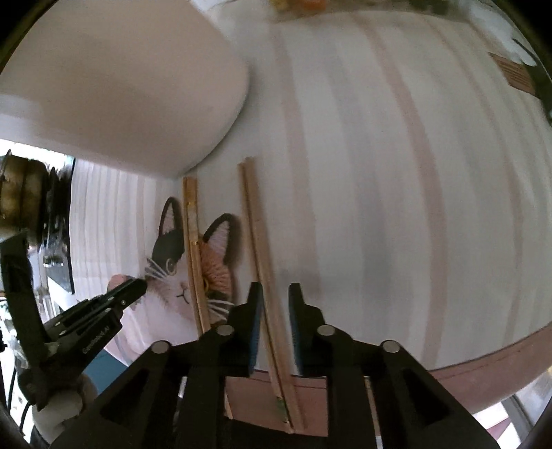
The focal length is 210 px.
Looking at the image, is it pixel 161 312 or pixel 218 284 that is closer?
pixel 218 284

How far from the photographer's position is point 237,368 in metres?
0.063

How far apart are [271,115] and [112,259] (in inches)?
10.23

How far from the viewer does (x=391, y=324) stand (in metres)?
0.105

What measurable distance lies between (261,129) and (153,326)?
0.717 ft

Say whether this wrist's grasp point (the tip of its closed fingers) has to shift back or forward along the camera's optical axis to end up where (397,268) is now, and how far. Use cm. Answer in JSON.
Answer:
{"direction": "back", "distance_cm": 2.4}

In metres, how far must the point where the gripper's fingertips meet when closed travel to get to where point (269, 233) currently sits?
0.038

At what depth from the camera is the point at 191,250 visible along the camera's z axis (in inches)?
6.10

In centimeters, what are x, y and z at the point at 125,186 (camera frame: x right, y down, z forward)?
(-18.3, -5.9, 21.0)

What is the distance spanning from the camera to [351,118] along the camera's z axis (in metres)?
0.113

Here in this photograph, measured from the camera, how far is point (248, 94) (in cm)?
14.0

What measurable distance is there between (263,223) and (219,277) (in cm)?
5.2

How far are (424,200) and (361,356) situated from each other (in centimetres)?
9.0

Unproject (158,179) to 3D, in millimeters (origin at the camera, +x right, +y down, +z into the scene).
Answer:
(-113, -53, 180)

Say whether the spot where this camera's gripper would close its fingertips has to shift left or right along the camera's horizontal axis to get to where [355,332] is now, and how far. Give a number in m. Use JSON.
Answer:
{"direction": "right", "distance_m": 0.048}

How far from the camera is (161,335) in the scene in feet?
0.603

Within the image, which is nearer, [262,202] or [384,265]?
[384,265]

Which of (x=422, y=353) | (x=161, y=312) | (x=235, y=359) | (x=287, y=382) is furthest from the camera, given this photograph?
(x=161, y=312)

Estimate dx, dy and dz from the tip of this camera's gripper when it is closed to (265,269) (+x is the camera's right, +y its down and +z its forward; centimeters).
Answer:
(-0.7, -1.5, 0.5)

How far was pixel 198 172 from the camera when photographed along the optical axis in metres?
0.157

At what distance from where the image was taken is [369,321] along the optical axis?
4.35 inches

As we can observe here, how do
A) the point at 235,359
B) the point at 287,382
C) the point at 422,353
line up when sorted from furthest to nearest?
the point at 287,382 → the point at 422,353 → the point at 235,359

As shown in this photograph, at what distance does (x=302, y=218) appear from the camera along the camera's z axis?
0.413 ft

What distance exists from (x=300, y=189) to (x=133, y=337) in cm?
27.0

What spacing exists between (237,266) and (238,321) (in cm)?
6.1

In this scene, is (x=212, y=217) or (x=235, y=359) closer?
(x=235, y=359)

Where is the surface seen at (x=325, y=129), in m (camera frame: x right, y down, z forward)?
(0.032, -0.066, 0.120)
